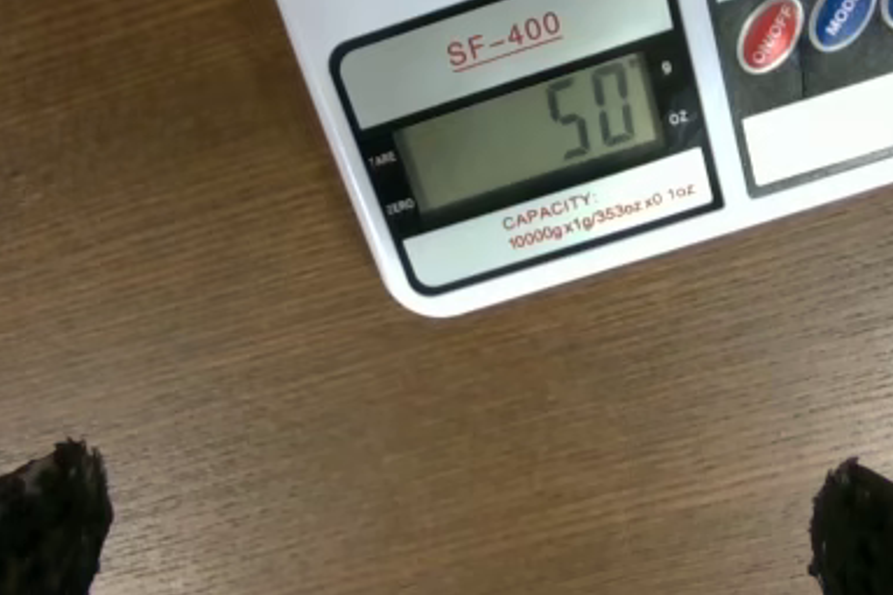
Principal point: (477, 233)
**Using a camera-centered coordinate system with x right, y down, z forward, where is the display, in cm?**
(1.7, -2.2, 15.4)

